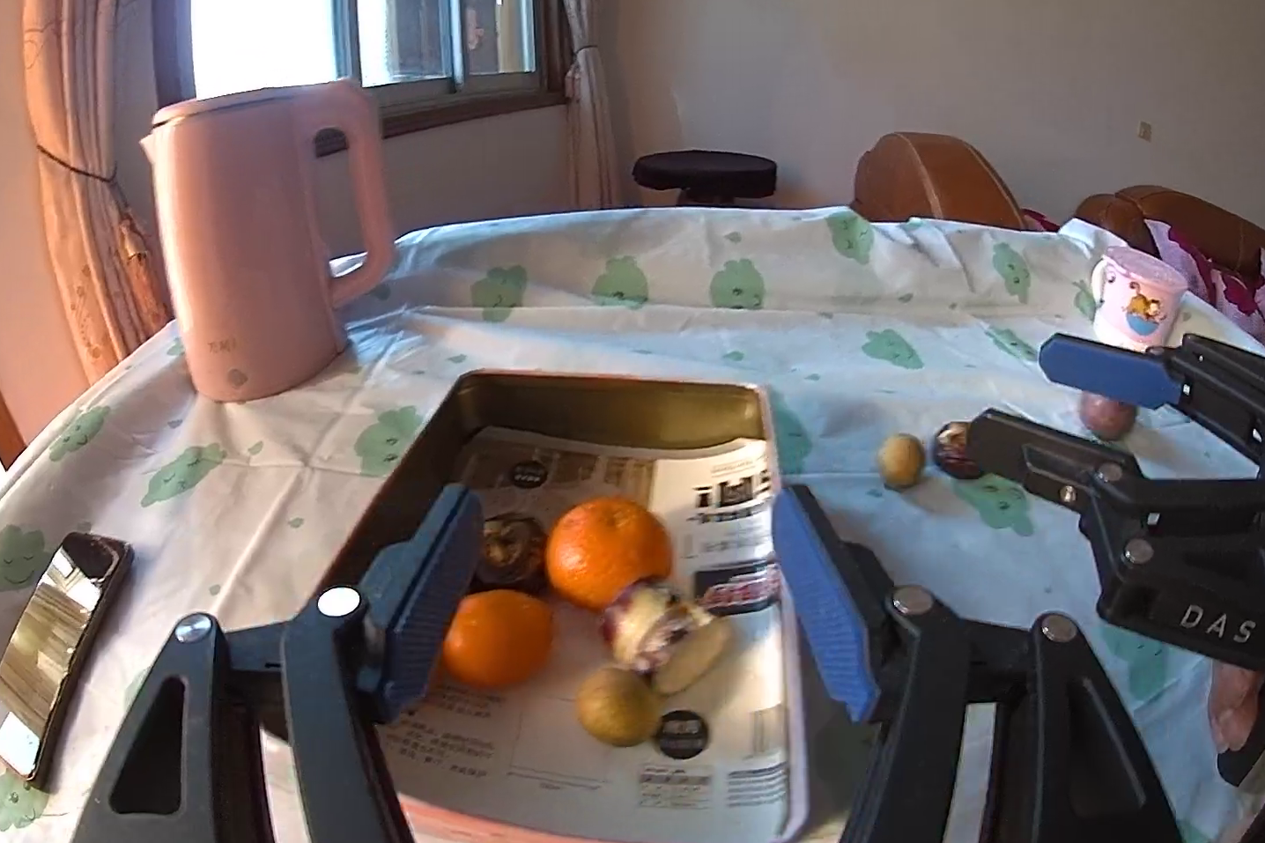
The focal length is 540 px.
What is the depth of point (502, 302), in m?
0.406
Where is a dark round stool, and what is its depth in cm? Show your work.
Location: (706, 176)
Edge pixels: (632, 175), (775, 179)
Size in pixels = sqrt((775 - 632)**2 + (179 - 175)**2) = 143 px
True size ~ 56.5 cm
Depth = focal length * true size / size in pixels = 540 * 56.5 / 143 = 213.4 cm
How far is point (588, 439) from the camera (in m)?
0.276
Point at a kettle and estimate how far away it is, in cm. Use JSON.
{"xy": [255, 296], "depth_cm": 30.4}
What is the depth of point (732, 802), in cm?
11.9
